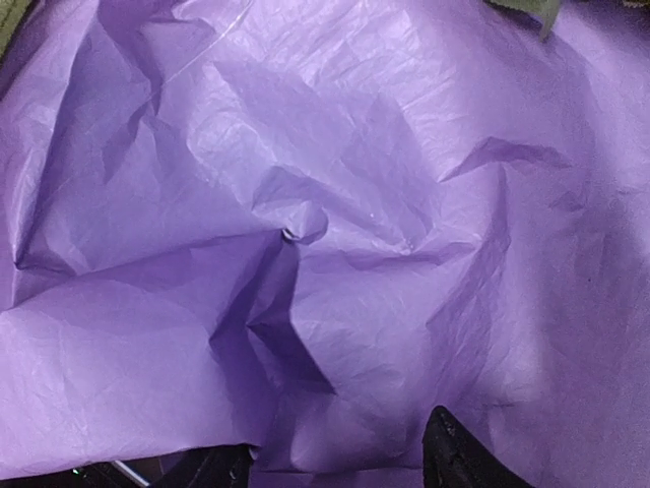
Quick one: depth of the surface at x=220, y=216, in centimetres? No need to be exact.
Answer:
10 centimetres
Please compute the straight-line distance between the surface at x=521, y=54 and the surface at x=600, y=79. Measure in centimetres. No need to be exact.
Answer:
4 centimetres
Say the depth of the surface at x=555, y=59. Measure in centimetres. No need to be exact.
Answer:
10 centimetres
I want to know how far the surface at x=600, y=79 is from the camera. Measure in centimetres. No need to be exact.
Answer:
10 centimetres
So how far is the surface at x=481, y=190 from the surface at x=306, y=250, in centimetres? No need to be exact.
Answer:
6 centimetres
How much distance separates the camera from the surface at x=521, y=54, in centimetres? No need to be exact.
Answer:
10 centimetres
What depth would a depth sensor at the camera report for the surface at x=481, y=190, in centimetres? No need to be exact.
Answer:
11 centimetres
